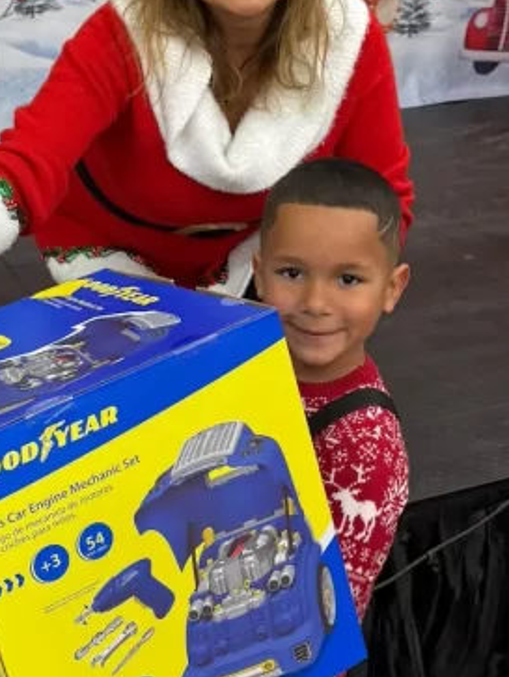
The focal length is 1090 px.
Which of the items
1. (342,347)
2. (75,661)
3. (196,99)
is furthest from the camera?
(196,99)

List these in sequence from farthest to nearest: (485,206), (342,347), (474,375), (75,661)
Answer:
(485,206), (474,375), (342,347), (75,661)

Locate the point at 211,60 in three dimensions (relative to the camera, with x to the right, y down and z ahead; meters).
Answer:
(-0.05, -0.34, 1.30)

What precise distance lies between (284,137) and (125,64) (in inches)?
8.3

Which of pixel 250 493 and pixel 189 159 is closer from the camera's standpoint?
pixel 250 493

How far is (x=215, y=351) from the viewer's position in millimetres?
732

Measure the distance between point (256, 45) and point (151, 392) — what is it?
0.73 m

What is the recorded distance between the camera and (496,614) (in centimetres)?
173

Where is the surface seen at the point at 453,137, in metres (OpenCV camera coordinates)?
(0.61, -0.62, 3.35)

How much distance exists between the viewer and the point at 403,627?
1.60 m

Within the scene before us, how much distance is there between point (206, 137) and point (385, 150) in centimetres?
25

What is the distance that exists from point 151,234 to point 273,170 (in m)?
0.23

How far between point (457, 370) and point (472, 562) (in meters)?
0.43

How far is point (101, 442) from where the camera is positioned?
2.30 ft

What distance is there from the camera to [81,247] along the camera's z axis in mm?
1500

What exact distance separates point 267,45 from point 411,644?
862mm

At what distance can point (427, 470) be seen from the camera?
167cm

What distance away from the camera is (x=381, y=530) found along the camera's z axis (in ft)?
3.21

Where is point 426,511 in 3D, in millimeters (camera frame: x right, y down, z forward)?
(240, 241, 1587)

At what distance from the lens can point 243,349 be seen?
75cm

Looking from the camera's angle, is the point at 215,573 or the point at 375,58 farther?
the point at 375,58

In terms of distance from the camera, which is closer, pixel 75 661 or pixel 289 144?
pixel 75 661

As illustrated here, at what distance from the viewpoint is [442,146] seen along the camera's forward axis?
10.7 feet
